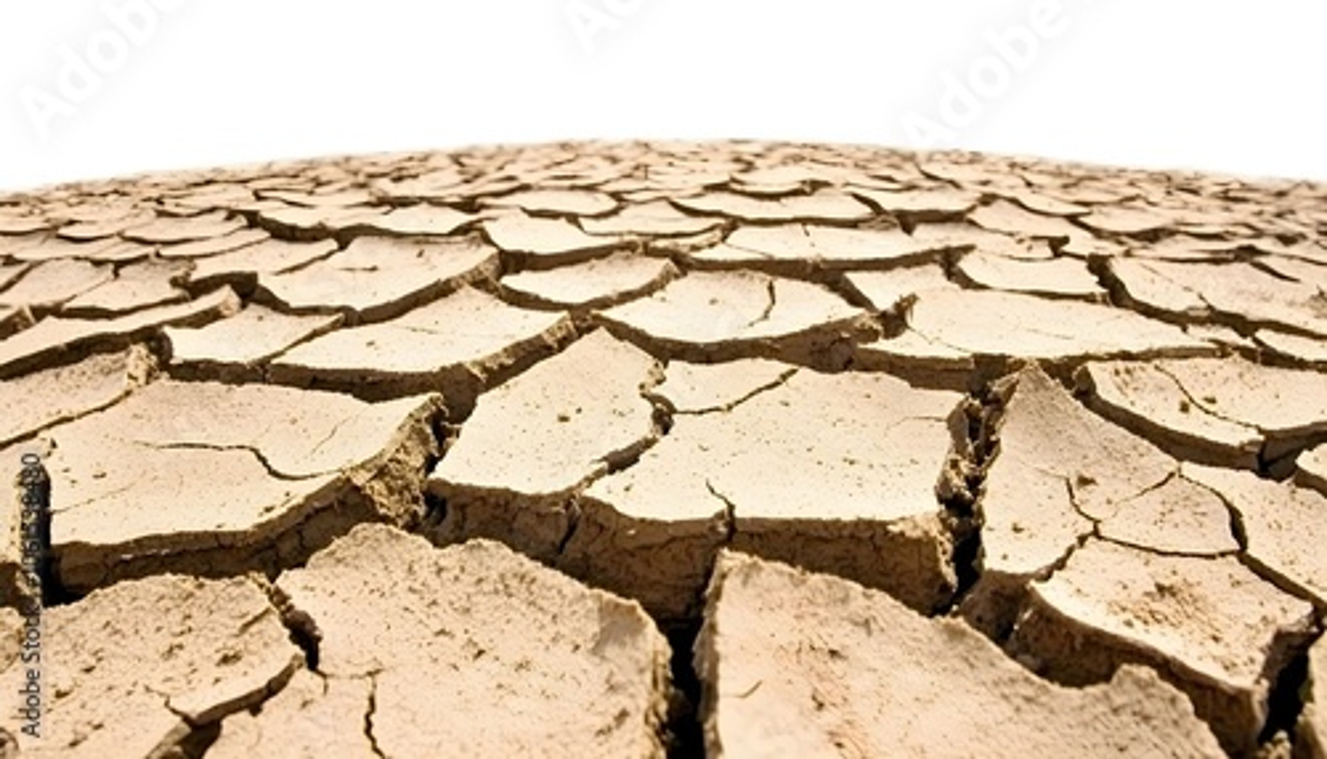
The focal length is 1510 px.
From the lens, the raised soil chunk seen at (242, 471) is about 91.5 centimeters away.
